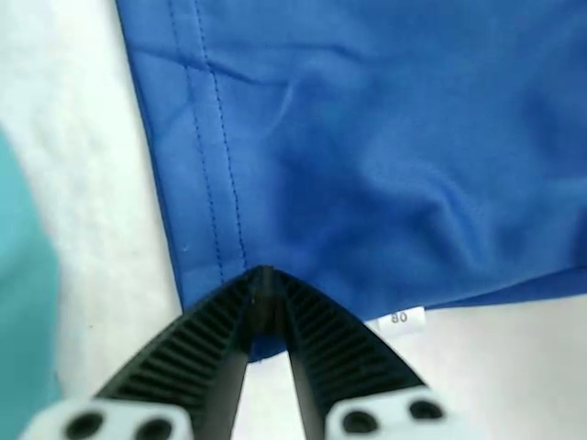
How much is the distance from the white tag at (398, 317) to point (498, 138)?

6.1 cm

Distance of point (499, 90) from camera < 31 cm? Answer yes or no.

yes

Between point (441, 411) and point (69, 350), what's the distance?

12.0 cm

